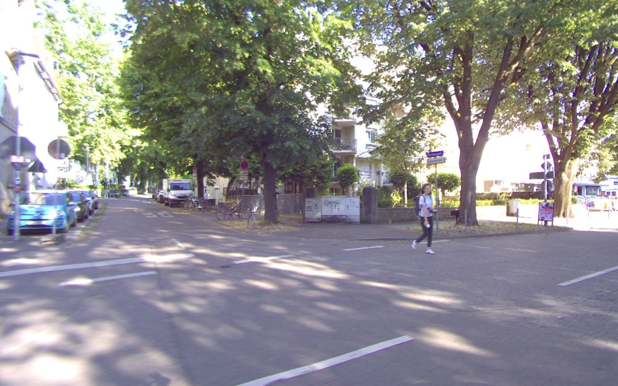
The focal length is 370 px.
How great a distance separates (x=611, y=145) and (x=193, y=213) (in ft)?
96.5

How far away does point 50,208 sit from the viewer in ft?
43.5

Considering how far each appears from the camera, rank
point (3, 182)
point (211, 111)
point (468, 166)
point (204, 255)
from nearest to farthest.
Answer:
point (204, 255), point (211, 111), point (468, 166), point (3, 182)

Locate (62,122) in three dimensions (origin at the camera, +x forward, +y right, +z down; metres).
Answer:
(41.12, -26.50, -7.36)

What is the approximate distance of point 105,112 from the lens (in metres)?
43.8

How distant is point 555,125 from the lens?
22.5m

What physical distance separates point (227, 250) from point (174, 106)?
1943 centimetres

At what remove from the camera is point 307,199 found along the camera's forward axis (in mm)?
16537

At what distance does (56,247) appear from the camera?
10.4 meters

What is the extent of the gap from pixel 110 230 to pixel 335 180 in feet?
71.3

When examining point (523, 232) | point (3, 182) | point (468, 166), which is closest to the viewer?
point (523, 232)

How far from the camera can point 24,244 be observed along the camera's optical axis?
1076cm

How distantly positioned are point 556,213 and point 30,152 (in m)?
23.9

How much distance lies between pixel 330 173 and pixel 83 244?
19321 mm

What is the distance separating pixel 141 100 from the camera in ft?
82.3

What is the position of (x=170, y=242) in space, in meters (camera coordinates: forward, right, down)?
(10.43, -3.84, 1.33)

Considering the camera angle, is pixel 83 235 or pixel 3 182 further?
pixel 3 182

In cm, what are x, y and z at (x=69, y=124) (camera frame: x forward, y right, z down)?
(4731, -2967, -820)

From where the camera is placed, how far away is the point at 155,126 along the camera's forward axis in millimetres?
27537

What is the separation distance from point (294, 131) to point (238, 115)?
2233mm

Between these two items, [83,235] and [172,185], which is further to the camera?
[172,185]

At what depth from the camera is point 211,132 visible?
13.2 m

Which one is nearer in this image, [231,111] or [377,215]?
[231,111]
